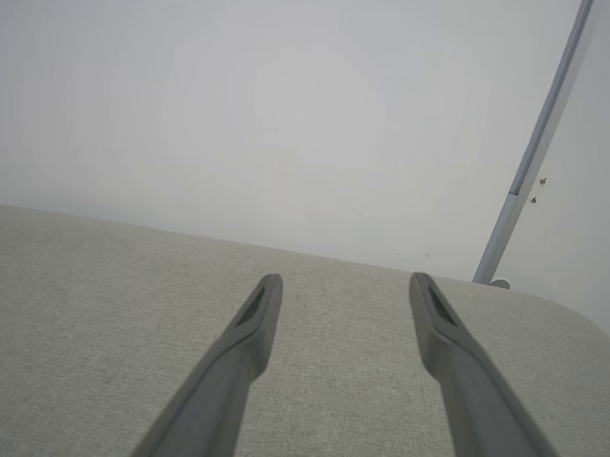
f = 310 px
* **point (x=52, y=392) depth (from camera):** 22 cm.
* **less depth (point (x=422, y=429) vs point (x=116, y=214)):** Point (x=422, y=429).
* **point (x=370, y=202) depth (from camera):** 56 cm.
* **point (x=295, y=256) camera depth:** 41 cm.
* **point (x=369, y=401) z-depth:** 23 cm.
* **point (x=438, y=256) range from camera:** 59 cm.
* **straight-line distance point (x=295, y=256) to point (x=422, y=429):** 24 cm.
